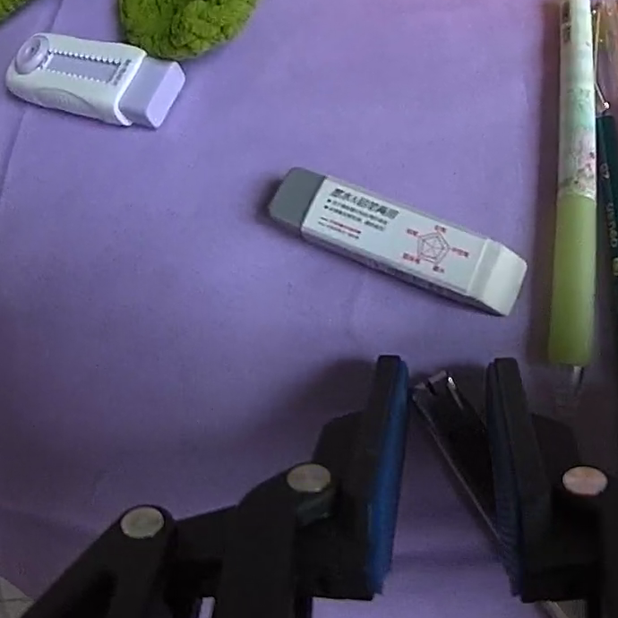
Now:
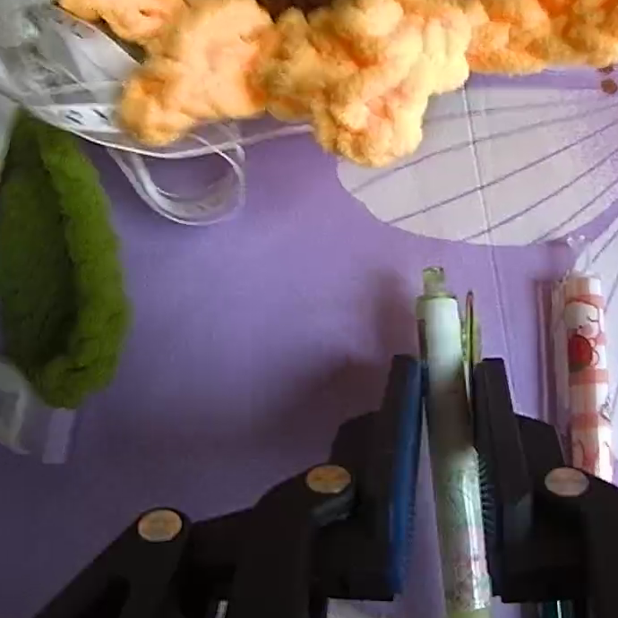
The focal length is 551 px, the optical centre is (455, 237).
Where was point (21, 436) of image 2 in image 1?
[123, 102]
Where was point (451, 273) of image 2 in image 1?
out of view
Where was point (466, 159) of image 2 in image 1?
out of view
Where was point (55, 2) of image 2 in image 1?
out of view
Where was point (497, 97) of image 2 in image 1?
out of view
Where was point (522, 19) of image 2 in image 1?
out of view
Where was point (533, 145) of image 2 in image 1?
out of view
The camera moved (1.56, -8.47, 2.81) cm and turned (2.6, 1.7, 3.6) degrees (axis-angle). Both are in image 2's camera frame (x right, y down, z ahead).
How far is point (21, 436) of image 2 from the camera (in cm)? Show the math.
In image 1: (123, 102)
Lens distortion: too large to triangulate
Depth by eye ≈ 10.9 cm
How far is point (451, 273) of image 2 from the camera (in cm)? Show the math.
In image 1: out of view, so can't triangulate
Depth by eye ≈ 14.6 cm
